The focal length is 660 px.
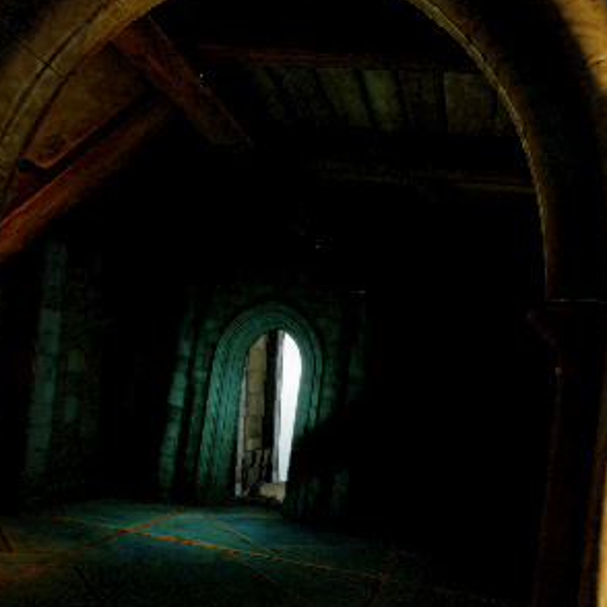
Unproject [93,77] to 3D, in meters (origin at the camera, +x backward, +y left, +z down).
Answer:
(-4.32, 1.28, -1.37)

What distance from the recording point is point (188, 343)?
13.9 meters

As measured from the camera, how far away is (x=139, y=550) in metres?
9.83

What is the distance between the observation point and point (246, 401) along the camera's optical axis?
65.6 feet

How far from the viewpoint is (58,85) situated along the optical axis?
264 cm

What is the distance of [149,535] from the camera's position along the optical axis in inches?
422

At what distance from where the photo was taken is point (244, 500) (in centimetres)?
1431

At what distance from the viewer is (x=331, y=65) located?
4126 millimetres

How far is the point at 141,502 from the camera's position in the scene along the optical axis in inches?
517

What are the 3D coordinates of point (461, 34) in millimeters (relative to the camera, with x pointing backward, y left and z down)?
(-2043, -488, -807)

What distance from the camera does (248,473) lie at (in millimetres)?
20708

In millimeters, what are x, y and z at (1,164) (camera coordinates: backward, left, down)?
(-2417, 1037, -468)
